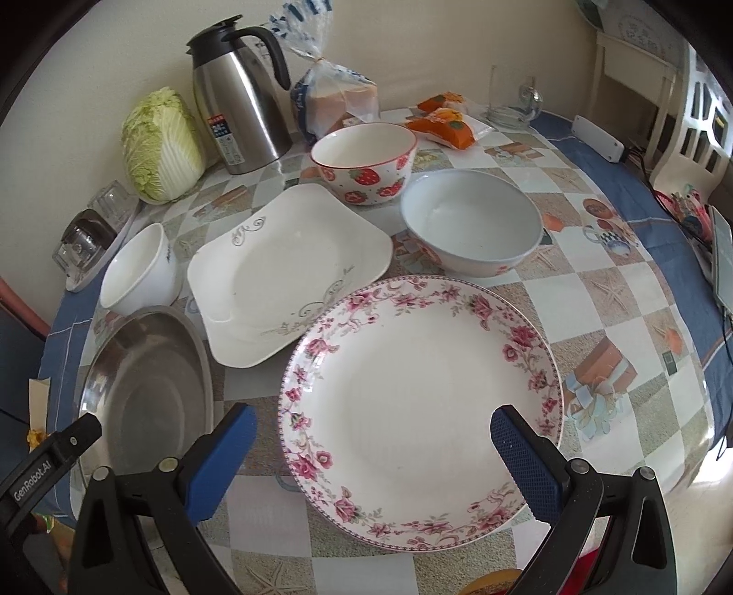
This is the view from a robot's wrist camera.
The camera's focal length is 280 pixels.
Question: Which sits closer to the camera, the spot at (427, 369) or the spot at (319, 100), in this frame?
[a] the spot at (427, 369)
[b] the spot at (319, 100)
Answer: [a] the spot at (427, 369)

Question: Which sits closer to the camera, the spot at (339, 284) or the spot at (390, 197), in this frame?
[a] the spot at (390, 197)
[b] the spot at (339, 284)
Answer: [b] the spot at (339, 284)

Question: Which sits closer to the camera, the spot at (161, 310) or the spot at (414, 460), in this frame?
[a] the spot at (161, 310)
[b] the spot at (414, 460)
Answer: [b] the spot at (414, 460)

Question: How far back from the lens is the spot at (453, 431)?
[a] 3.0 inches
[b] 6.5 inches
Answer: [b] 6.5 inches

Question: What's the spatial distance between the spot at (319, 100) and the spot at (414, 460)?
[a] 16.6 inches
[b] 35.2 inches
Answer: [a] 16.6 inches

